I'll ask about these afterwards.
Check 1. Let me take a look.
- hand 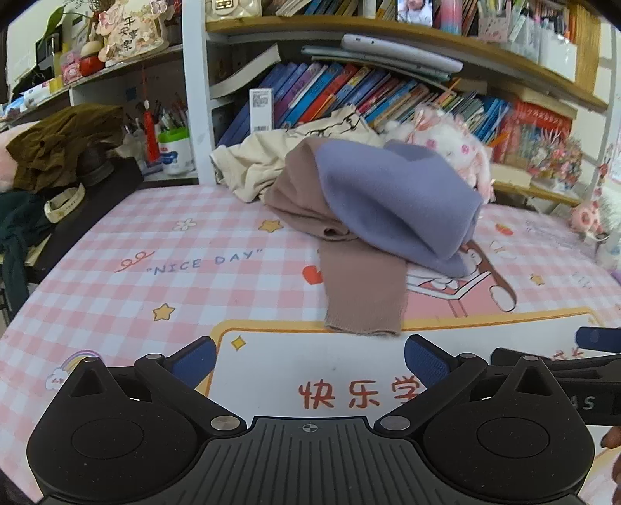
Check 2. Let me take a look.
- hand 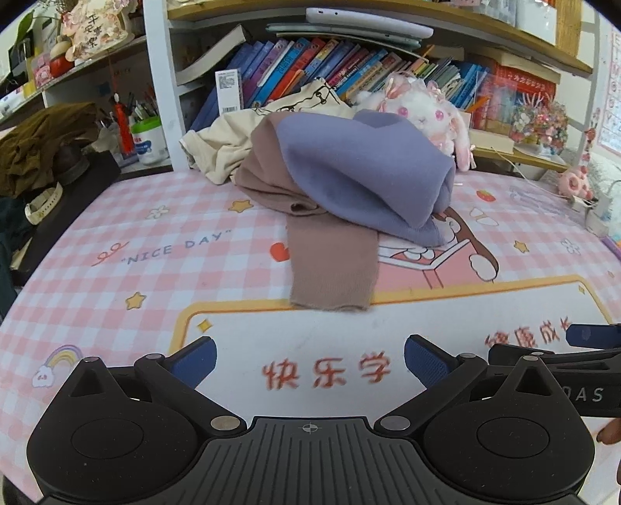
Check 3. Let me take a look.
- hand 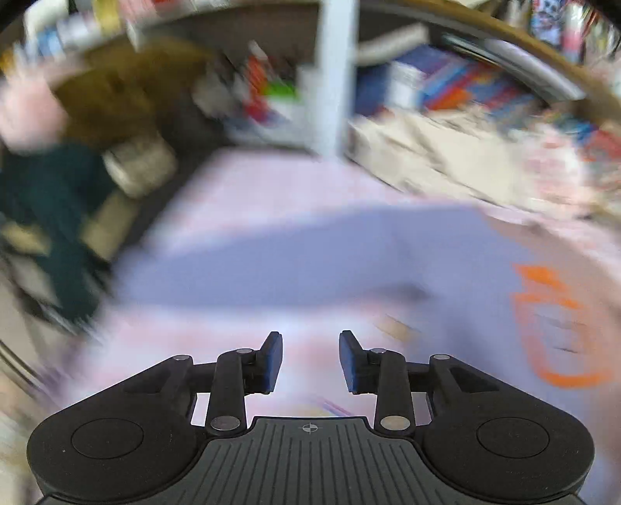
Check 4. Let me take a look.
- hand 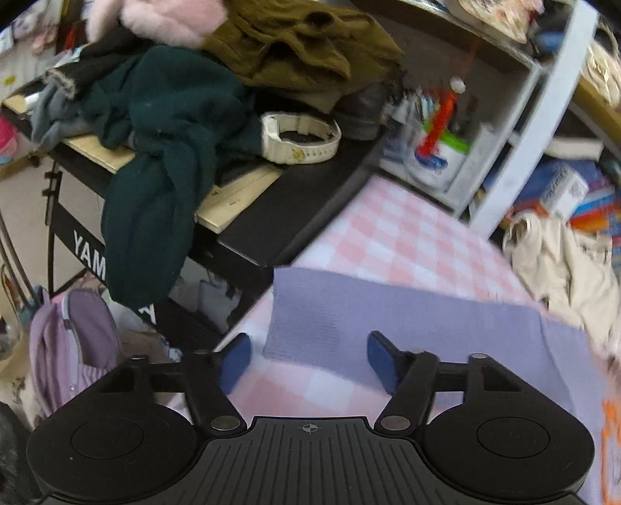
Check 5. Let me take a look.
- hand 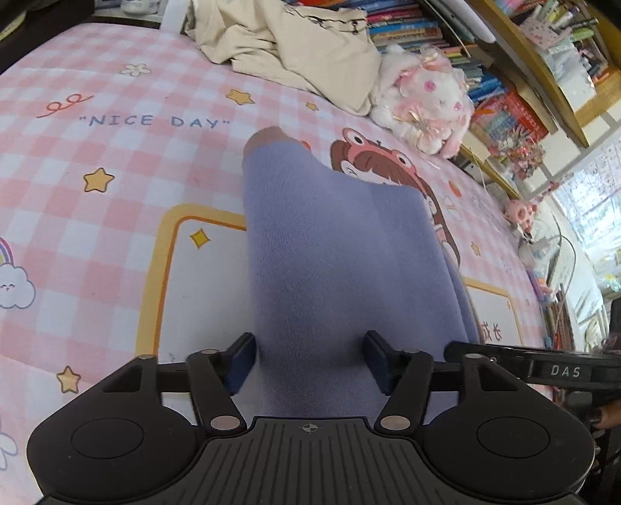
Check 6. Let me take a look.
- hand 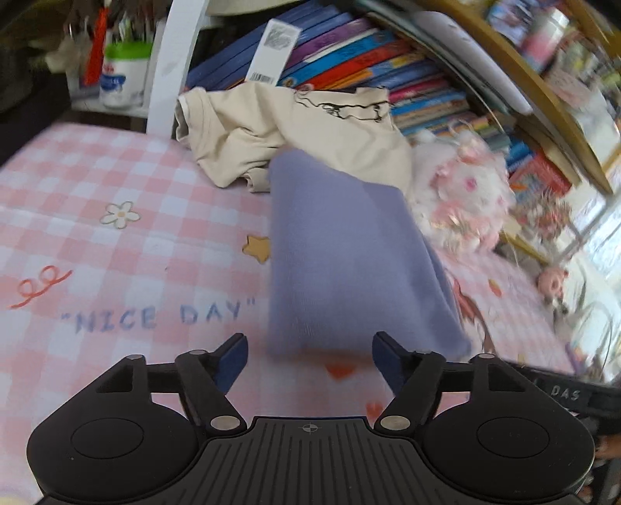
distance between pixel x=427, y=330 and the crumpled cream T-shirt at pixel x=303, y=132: 25.9 cm
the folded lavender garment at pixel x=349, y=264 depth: 23.8 cm
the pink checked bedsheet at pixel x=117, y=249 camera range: 20.5 cm
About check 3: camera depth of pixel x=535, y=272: 29.3 cm
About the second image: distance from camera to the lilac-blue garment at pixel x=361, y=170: 28.4 cm
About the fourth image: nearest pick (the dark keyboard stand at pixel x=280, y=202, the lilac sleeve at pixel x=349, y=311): The lilac sleeve
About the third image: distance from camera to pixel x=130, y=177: 32.2 cm
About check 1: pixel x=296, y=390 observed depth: 22.0 cm
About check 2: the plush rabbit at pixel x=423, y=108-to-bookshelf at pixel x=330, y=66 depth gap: 8.1 cm
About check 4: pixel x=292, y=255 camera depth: 23.5 cm
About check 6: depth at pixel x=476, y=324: 34.0 cm
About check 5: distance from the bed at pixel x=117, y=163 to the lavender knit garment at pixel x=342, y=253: 18.8 cm
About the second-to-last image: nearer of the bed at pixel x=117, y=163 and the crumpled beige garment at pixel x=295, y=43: The bed
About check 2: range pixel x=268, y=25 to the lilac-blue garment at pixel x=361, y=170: 38.6 cm
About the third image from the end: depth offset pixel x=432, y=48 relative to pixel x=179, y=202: 27.7 cm
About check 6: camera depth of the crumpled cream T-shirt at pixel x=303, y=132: 32.2 cm
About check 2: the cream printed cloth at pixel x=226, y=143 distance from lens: 46.2 cm
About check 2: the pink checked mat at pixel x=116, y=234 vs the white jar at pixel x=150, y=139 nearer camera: The pink checked mat
